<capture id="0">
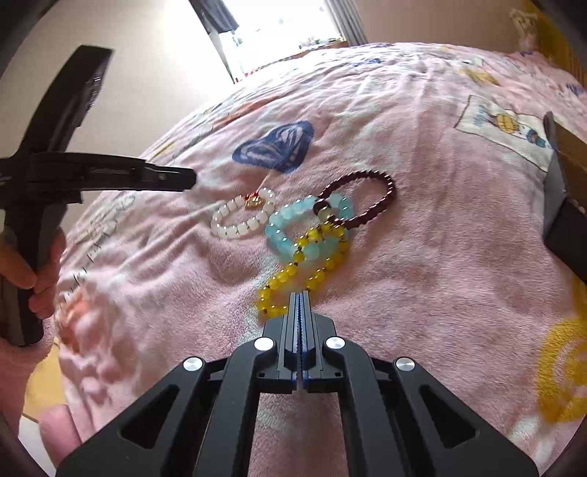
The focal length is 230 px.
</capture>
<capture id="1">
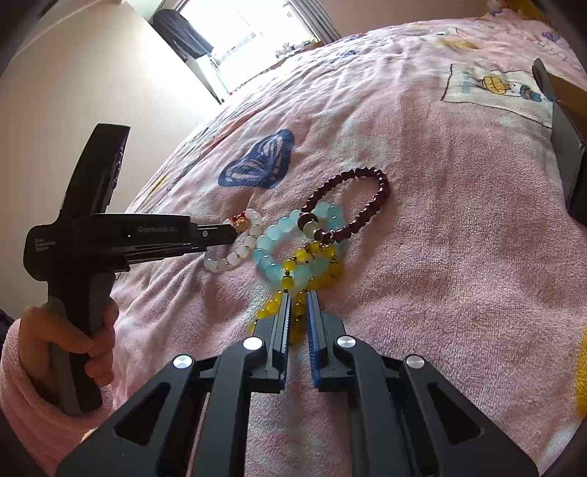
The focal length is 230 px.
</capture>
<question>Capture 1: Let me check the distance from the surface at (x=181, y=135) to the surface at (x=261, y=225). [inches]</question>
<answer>About 76.6in.</answer>
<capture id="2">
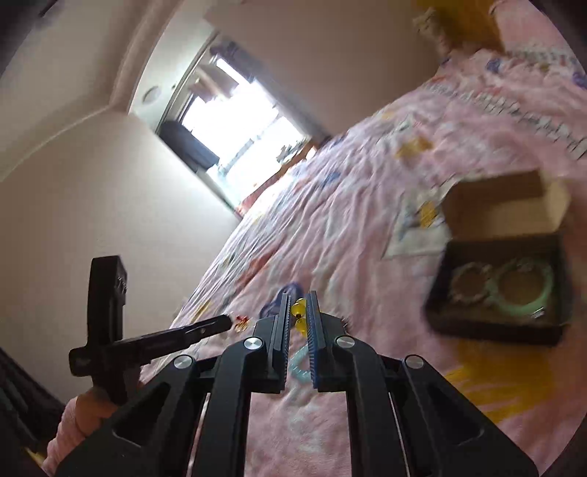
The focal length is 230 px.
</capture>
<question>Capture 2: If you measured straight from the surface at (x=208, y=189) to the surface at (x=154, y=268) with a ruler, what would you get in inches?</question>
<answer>About 42.9in.</answer>
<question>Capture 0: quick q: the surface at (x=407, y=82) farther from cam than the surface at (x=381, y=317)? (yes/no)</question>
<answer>Yes.</answer>
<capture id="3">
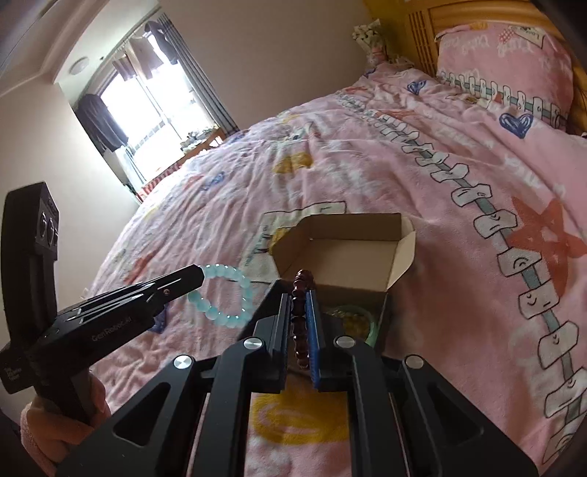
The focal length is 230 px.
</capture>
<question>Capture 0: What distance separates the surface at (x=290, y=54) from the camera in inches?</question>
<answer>About 63.9in.</answer>
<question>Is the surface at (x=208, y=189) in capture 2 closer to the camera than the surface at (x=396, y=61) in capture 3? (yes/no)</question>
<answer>No.</answer>
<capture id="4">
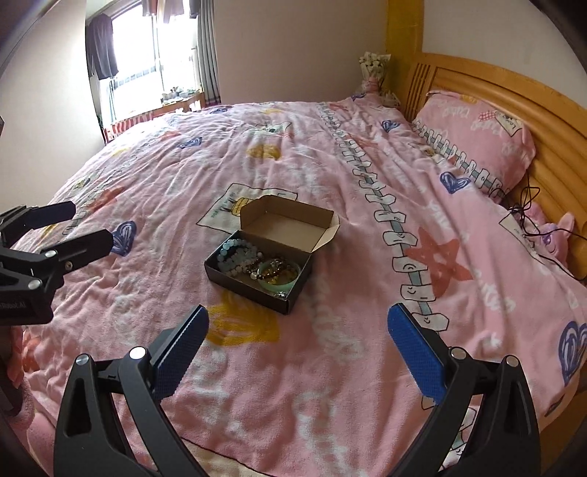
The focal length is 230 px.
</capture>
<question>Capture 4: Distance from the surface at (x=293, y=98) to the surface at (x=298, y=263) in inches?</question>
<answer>About 72.2in.</answer>
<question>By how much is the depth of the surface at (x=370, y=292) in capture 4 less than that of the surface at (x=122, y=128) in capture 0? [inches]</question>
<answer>32.7in.</answer>
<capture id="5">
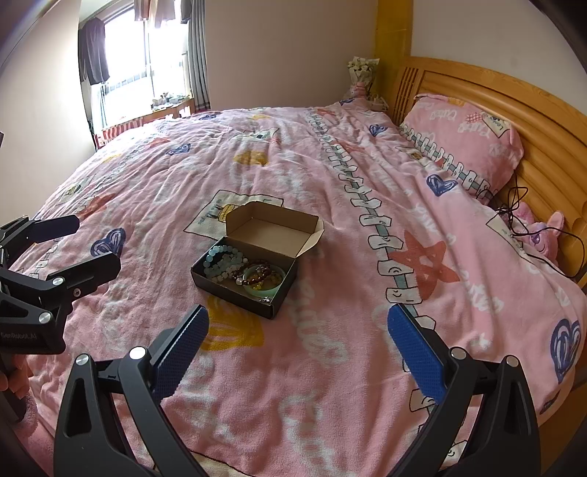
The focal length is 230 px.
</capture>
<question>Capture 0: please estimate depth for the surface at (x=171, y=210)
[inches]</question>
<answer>About 10.8in.</answer>
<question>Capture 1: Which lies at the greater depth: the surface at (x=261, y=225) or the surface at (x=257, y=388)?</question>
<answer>The surface at (x=261, y=225).</answer>
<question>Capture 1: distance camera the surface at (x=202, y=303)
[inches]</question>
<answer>About 6.6in.</answer>
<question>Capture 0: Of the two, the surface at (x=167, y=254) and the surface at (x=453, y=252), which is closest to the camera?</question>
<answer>The surface at (x=453, y=252).</answer>
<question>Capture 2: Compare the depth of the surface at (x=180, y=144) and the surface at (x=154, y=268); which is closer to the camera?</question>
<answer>The surface at (x=154, y=268).</answer>
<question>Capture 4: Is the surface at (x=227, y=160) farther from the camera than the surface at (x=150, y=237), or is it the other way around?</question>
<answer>The surface at (x=227, y=160).</answer>
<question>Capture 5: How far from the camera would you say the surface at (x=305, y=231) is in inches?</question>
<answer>About 18.2in.</answer>
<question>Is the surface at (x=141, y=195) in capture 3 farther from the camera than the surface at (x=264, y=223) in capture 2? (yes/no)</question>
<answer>Yes.</answer>
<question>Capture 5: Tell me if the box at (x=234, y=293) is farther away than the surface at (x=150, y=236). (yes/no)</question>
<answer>No.</answer>
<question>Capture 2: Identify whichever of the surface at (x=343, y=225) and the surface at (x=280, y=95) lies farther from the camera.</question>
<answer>The surface at (x=280, y=95).</answer>
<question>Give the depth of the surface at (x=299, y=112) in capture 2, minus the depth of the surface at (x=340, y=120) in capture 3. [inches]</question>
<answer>62.1in.</answer>
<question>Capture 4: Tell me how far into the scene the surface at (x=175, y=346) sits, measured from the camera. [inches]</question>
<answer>About 3.0in.</answer>
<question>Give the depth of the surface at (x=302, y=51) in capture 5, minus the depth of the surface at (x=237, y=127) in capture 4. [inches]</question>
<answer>18.8in.</answer>
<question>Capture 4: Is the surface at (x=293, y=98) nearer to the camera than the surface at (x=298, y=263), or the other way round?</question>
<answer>The surface at (x=298, y=263).</answer>
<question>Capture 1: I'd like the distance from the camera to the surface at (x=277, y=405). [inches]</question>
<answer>About 3.4in.</answer>
